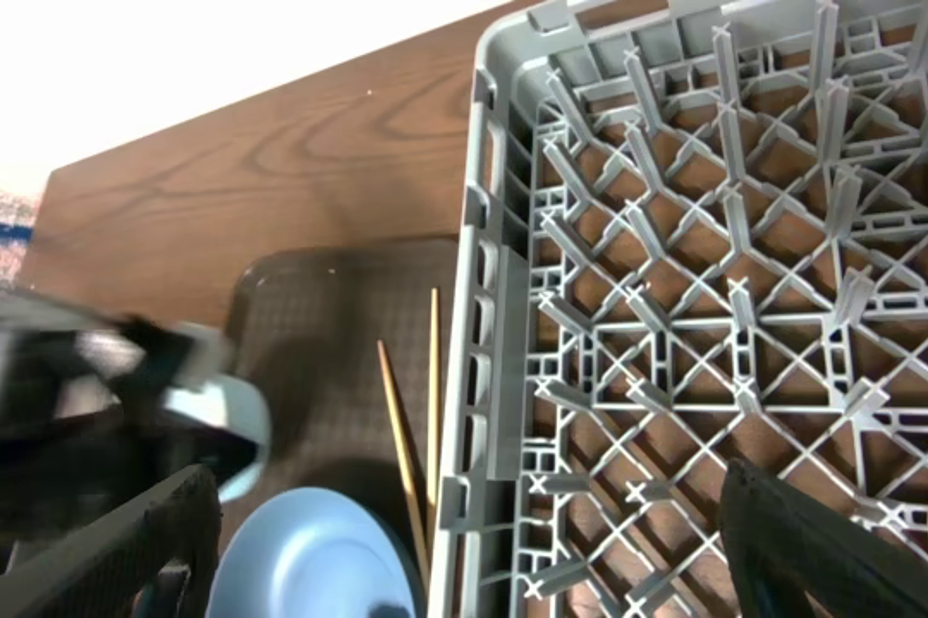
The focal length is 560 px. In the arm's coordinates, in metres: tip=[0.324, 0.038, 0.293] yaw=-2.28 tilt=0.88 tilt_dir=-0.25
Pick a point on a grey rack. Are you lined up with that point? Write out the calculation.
Grey rack: at (619, 105)
Going straight down, the gripper lands at: (704, 502)
Gap right in the picture ~ -0.027 m
Gap up in the picture ~ 0.297 m
Picture right, in the arm's axes = (cos(yaw), sin(yaw)) = (cos(-2.28), sin(-2.28)) = (-0.651, -0.759)
Picture up, in the arm's axes = (-sin(yaw), cos(yaw)) = (0.759, -0.651)
Move = gap right * picture right + gap up * picture up = -0.027 * (-0.651, -0.759) + 0.297 * (0.759, -0.651) = (0.243, -0.173) m
Target = tip + move = (0.324, 0.038) + (0.243, -0.173) = (0.567, -0.135) m
Distance to move = sqrt(0.243**2 + (-0.173)**2) = 0.298 m
Lined up (within 0.02 m)? 0.298 >= 0.02, so no
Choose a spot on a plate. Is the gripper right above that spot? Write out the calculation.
Plate: at (313, 563)
Going straight down, the gripper lands at: (704, 502)
Gap right in the picture ~ -0.307 m
Gap up in the picture ~ -0.050 m
Picture right, in the arm's axes = (cos(yaw), sin(yaw)) = (cos(-2.28), sin(-2.28)) = (-0.651, -0.759)
Picture up, in the arm's axes = (-sin(yaw), cos(yaw)) = (0.759, -0.651)
Move = gap right * picture right + gap up * picture up = -0.307 * (-0.651, -0.759) + (-0.050) * (0.759, -0.651) = (0.162, 0.266) m
Target = tip + move = (0.324, 0.038) + (0.162, 0.266) = (0.486, 0.304) m
Distance to move = sqrt(0.162**2 + 0.266**2) = 0.311 m
Lined up (within 0.02 m)? 0.311 >= 0.02, so no
